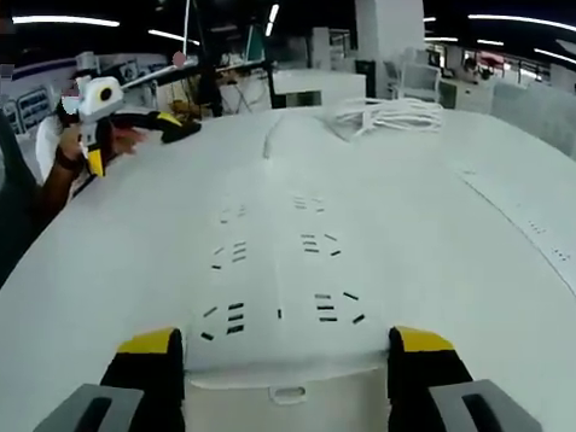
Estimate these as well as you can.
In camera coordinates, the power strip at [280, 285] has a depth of 0.117 m.
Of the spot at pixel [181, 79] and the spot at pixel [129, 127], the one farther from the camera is the spot at pixel [181, 79].
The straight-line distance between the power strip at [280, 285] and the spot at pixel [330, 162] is 0.225 m.
